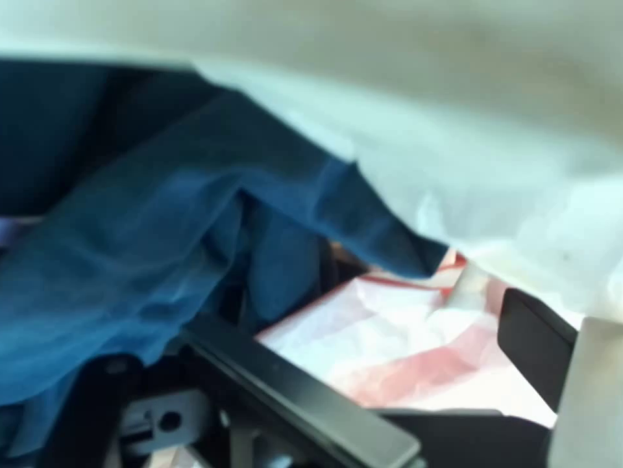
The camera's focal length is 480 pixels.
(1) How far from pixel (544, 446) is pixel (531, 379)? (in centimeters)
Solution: 6 cm
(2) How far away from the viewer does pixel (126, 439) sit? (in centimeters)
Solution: 8 cm
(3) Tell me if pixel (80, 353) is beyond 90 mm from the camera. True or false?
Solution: true
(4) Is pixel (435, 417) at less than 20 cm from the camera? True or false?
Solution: true
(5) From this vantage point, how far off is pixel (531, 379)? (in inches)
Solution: 6 in
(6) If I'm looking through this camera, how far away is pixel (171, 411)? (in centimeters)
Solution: 11 cm
